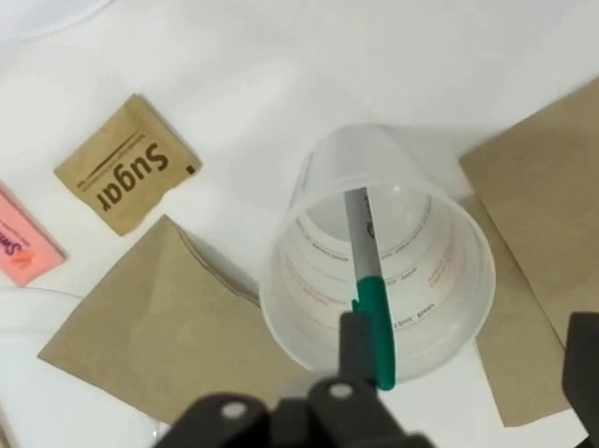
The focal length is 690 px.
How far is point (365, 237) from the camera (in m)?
0.323
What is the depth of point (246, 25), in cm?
32.6
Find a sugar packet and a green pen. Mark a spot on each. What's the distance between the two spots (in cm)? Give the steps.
Sugar packet: pixel (129, 163), depth: about 35.2 cm
Green pen: pixel (372, 294), depth: about 30.5 cm
Difference in the image plane: about 13.8 cm
Depth difference = 35.2 - 30.5 = 4.7 cm
Distance = sqrt(difference in the image plane^2 + depth difference^2) = sqrt(13.8^2 + 4.7^2) = 14.6 cm
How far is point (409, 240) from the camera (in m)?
0.368
